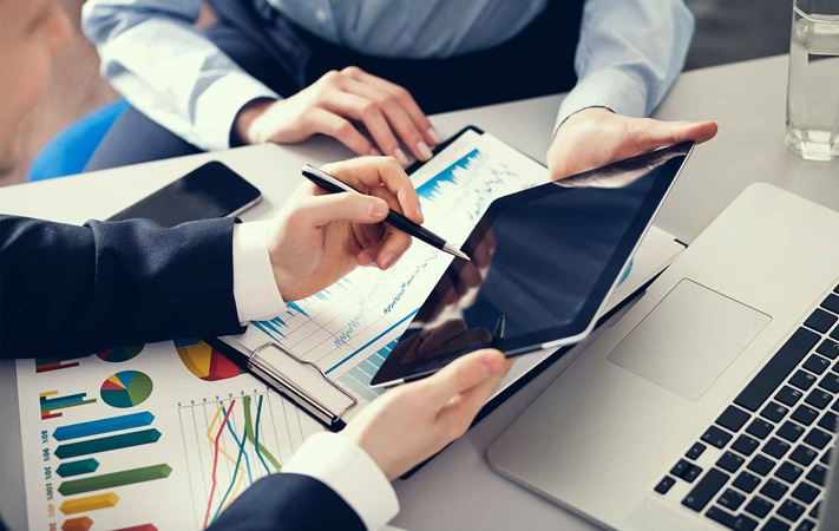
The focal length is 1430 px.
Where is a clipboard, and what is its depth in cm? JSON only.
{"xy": [318, 377], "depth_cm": 101.4}
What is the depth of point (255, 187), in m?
1.184
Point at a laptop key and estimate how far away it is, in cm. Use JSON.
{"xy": [777, 369], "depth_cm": 100.7}
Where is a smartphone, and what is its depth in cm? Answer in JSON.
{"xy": [196, 197], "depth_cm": 116.6}
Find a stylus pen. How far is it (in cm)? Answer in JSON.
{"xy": [391, 215], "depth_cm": 105.9}
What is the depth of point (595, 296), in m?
0.961
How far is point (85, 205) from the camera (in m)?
1.168
